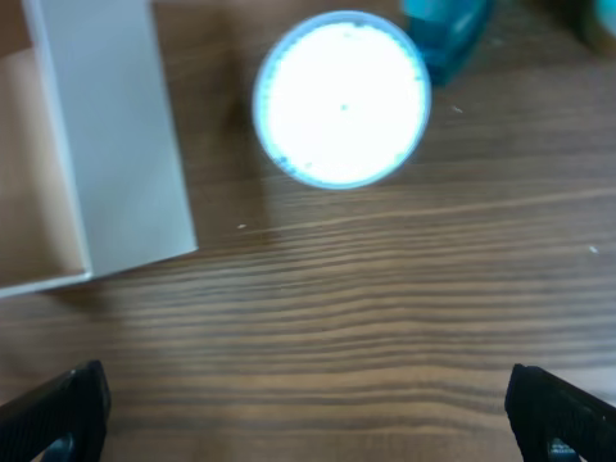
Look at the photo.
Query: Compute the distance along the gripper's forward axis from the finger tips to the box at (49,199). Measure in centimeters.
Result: 23.9 cm.
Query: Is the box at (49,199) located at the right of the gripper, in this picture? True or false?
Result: False.
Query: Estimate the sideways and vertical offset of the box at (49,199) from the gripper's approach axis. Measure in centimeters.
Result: 21.8 cm left, 4.5 cm down.
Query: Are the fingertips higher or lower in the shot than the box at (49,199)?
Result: Lower.
